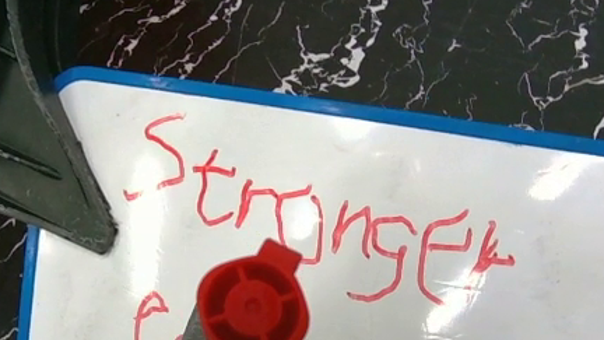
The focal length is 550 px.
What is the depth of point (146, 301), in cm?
24.0
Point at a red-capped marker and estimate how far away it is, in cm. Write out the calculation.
Location: (252, 304)
Opposite edges: (199, 310), (303, 296)
Size in the image = sqrt((303 - 199)**2 + (310 - 296)**2) = 105 px
Real size ~ 1.5 cm
Distance from the camera = focal length * real size / size in the image = 550 * 1.5 / 105 = 7.9 cm
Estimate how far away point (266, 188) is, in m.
0.222
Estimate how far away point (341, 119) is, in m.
0.212
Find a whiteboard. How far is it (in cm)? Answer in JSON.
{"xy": [494, 269], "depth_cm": 20.6}
